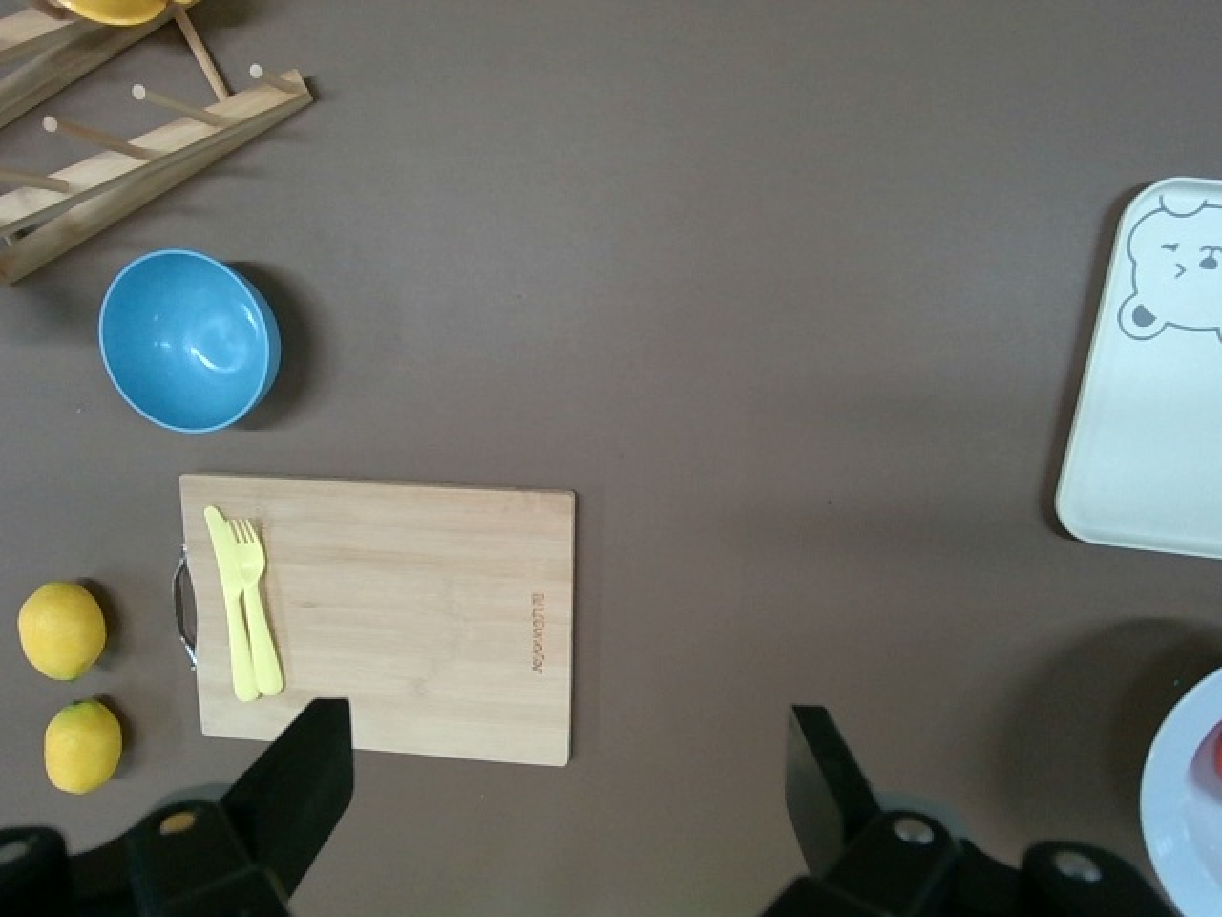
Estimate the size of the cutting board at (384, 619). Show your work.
True size ~ 32.6 cm
Edges: (196, 610), (570, 629)
Apparent size = sqrt((570 - 196)**2 + (629 - 610)**2) = 374 px
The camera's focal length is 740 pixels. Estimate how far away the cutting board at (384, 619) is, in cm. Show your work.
Depth = focal length * true size / apparent size = 740 * 32.6 / 374 = 64.5 cm
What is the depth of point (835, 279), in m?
0.552
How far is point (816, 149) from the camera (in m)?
0.536
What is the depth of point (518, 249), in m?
0.566
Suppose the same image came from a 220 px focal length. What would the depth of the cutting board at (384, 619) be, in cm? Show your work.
Depth = focal length * true size / apparent size = 220 * 32.6 / 374 = 19.2 cm
